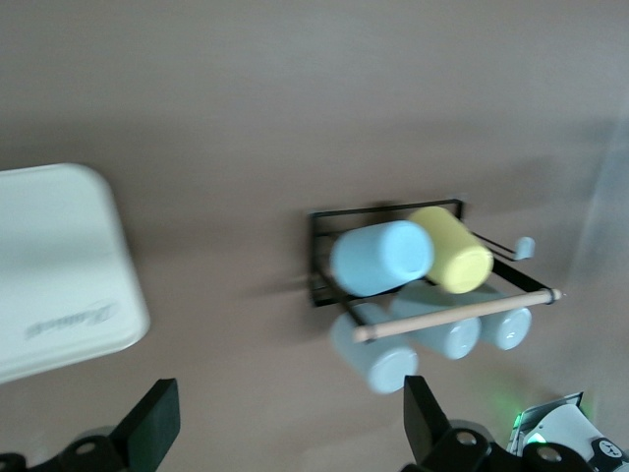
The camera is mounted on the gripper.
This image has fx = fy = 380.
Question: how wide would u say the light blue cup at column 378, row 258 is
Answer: 0.064 metres

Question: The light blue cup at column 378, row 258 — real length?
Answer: 0.110 metres

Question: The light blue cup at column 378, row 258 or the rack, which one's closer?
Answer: the light blue cup

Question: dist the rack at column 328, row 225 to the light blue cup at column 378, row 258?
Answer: 0.152 metres

